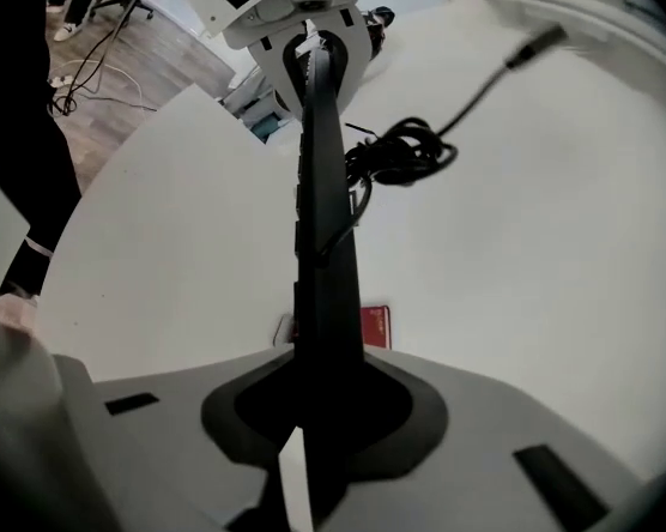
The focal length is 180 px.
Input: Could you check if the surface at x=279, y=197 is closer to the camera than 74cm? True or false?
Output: True
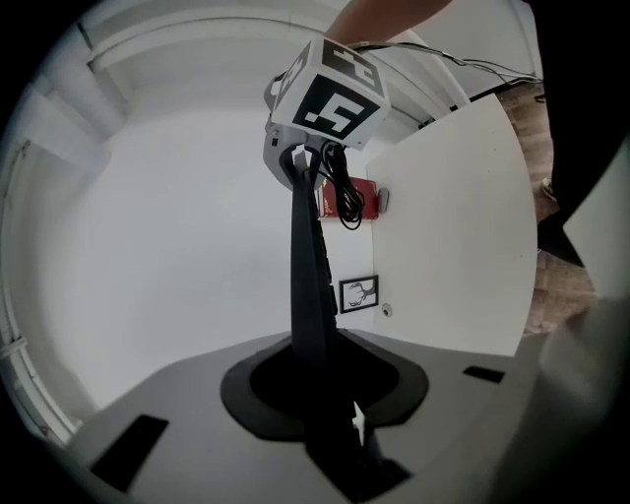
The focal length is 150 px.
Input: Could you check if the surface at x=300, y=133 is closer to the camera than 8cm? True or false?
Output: False
